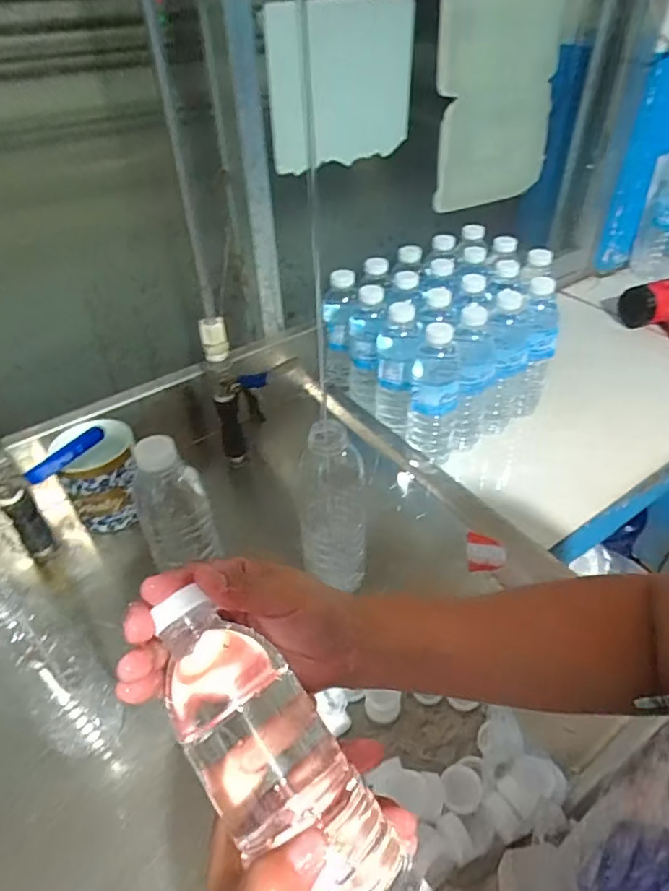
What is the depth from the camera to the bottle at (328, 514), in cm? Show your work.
Edges: (332, 419), (331, 587)
Actual span across the line of sight ≈ 15.5 cm
Span in the image = √((332 − 331)² + (587 − 419)²) = 168 px
Focal length ≈ 560 px
Depth = focal length × actual span ÷ span in the image = 560 × 15.5 ÷ 168 = 51.7 cm
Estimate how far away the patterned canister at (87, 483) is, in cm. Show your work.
Edges: (97, 420), (97, 534)
Actual span across the line of sight ≈ 13.2 cm
Span in the image = 534 − 420 = 114 px
Depth = focal length × actual span ÷ span in the image = 560 × 13.2 ÷ 114 = 64.8 cm
